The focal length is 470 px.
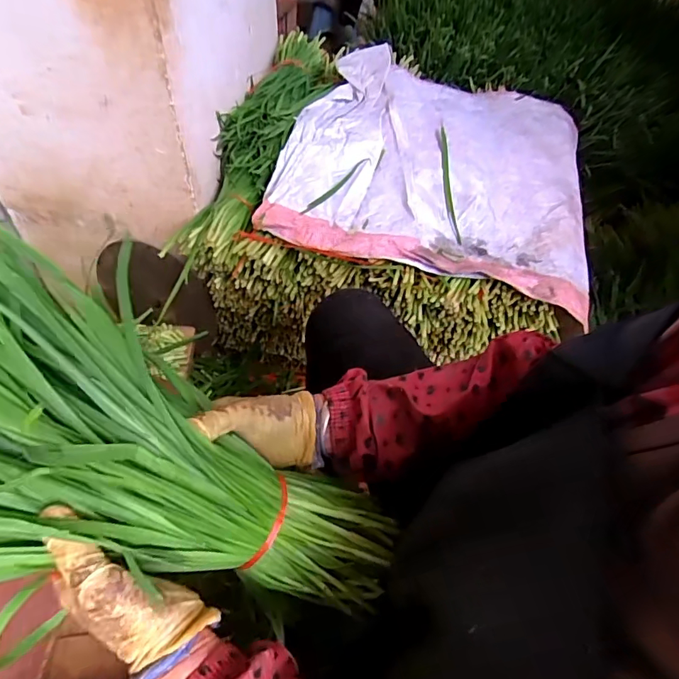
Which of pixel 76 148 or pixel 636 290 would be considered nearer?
pixel 76 148

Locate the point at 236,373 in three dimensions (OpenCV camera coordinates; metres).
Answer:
(-0.211, 0.069, 0.965)

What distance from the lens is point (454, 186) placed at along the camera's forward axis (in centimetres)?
82.0

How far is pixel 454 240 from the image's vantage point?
781mm

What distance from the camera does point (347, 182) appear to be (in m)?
0.804

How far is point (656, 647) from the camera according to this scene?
18.2 centimetres

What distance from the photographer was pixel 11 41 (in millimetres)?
623

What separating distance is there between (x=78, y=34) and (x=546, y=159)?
2.495 feet

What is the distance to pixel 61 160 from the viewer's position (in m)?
0.754

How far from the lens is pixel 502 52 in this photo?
1.096 metres

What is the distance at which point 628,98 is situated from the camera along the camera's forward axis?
1041 millimetres

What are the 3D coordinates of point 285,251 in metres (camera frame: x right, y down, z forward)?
(-0.086, -0.142, 0.755)

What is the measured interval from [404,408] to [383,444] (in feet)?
0.118

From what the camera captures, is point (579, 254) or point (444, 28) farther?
point (444, 28)

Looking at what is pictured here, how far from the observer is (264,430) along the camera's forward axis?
15.24 inches

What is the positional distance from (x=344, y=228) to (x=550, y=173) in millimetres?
392

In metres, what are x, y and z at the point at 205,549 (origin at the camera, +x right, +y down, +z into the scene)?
(-0.097, 0.153, 0.343)

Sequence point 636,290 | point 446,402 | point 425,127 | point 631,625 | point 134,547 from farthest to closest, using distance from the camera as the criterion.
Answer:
point 636,290
point 425,127
point 446,402
point 134,547
point 631,625

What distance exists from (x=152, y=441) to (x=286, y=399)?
120mm

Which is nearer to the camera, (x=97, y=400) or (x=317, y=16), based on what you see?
(x=97, y=400)

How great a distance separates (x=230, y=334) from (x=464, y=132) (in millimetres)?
600

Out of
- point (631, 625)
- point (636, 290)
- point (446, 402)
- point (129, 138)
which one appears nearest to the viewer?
point (631, 625)

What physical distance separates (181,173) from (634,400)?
703mm
